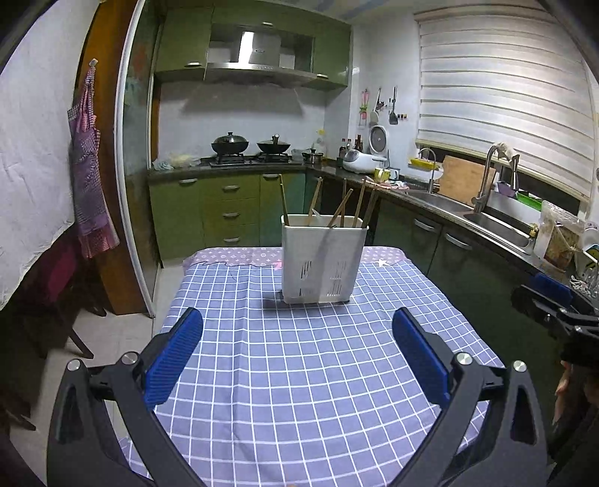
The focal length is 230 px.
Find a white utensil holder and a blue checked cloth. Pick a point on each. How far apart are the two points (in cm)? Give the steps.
White utensil holder: at (321, 257), depth: about 38.9 cm
Blue checked cloth: at (283, 394), depth: about 25.8 cm
Difference in the image plane: about 18.5 cm
Depth difference = 38.9 - 25.8 = 13.1 cm
Total distance = sqrt(difference in the image plane^2 + depth difference^2) = sqrt(18.5^2 + 13.1^2) = 22.7 cm
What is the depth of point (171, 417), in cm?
19.7
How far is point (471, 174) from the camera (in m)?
1.08
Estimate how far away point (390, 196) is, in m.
1.10
